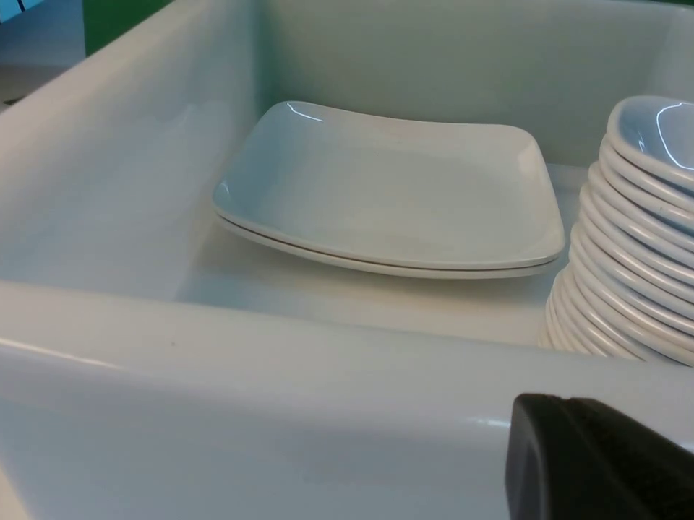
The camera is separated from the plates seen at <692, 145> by 312 mm.
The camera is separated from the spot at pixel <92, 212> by 294 mm.
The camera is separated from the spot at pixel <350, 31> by 579 mm.
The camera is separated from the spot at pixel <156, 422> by 150 mm.
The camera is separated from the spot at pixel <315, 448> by 144 mm.
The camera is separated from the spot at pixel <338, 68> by 595 mm.
